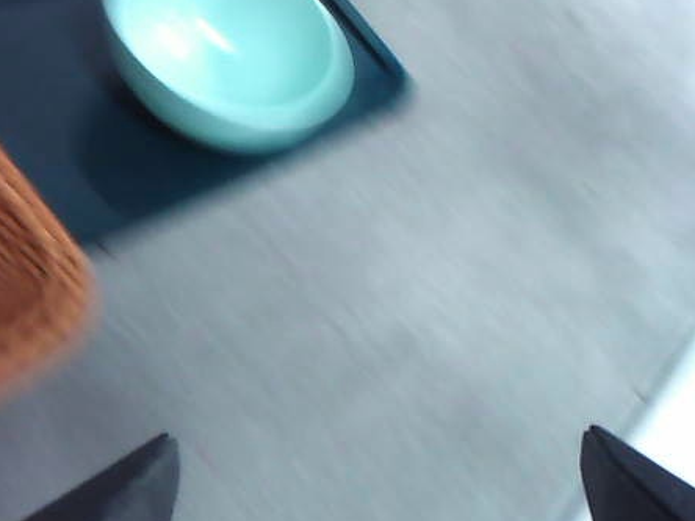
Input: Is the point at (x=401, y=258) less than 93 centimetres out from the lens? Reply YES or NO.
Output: YES
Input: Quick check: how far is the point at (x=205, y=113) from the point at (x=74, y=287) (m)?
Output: roughly 0.115 metres
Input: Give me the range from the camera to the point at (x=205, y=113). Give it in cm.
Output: Somewhere near 34.2 centimetres.
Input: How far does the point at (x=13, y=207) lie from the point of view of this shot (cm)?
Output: Roughly 27.0 centimetres.
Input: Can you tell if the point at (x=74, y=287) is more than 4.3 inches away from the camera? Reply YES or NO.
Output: YES
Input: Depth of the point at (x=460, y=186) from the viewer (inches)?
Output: That's 18.4 inches.
